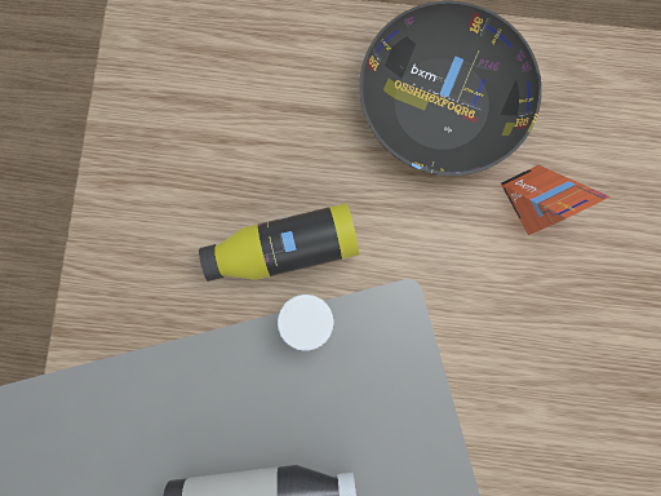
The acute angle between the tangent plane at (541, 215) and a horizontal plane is 89 degrees.
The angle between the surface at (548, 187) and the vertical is 33 degrees.
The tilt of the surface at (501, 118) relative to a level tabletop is 36 degrees.
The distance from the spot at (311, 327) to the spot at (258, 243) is 3 inches.
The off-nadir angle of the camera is 7 degrees.
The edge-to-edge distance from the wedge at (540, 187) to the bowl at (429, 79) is 1 inch.
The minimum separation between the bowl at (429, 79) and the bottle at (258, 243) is 2 inches.
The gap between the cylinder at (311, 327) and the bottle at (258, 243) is 1 inch.
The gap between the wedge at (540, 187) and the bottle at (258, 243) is 6 inches.
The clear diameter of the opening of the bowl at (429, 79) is 6 inches.
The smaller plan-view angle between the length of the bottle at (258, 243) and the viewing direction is 76 degrees.
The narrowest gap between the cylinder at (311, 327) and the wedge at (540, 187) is 8 inches.
